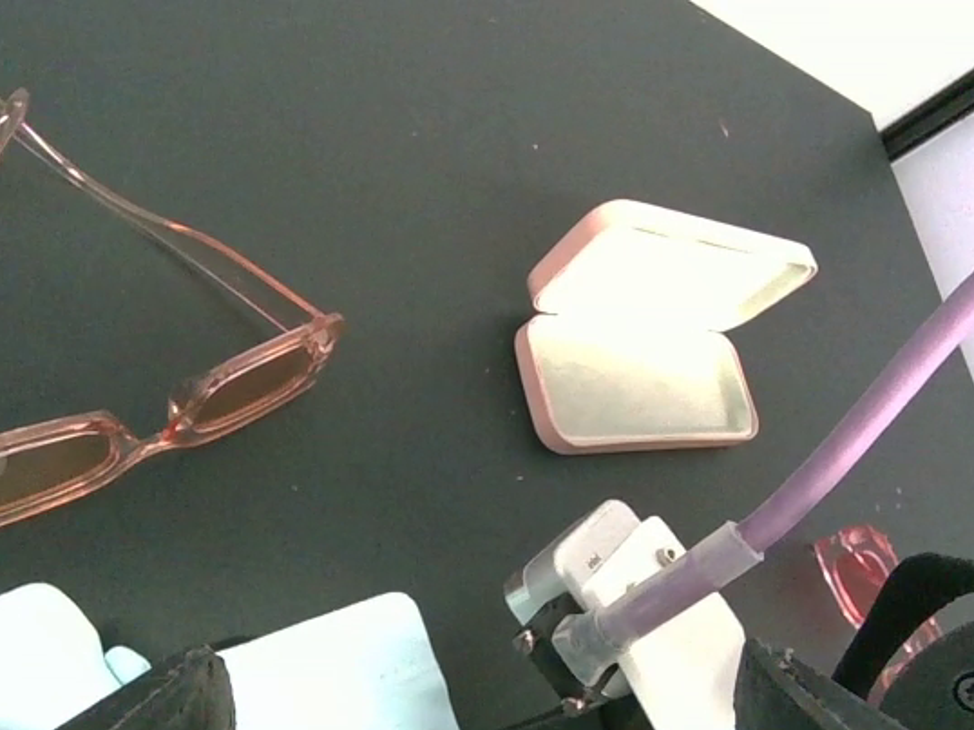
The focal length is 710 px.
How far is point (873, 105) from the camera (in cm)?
76.8
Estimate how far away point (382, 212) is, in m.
0.332
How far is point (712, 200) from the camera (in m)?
0.509
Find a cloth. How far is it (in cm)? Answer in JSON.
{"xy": [346, 729], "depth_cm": 24.5}
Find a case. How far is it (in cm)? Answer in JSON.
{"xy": [629, 363], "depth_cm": 38.3}
